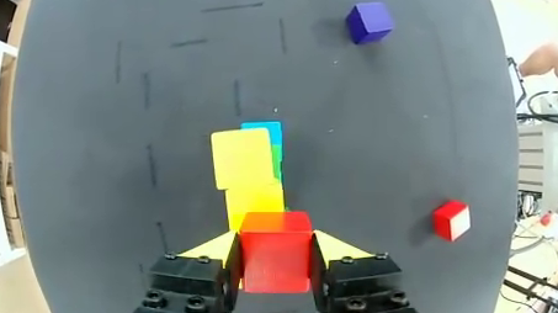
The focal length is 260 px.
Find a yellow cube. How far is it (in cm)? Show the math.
Position in the image: (242, 152)
Opposite edges: (213, 161), (272, 154)
Apparent size = sqrt((272 - 213)^2 + (161 - 154)^2) = 59 px
Actual size ≈ 3.1 cm
Depth = focal length * actual size / apparent size = 260 * 3.1 / 59 = 13.7 cm
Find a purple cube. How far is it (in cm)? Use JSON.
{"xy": [370, 20], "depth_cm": 20.4}
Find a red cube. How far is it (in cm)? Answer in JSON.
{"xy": [452, 217], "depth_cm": 20.5}
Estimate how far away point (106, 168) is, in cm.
21.0
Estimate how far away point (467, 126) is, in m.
0.242
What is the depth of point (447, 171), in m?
0.237
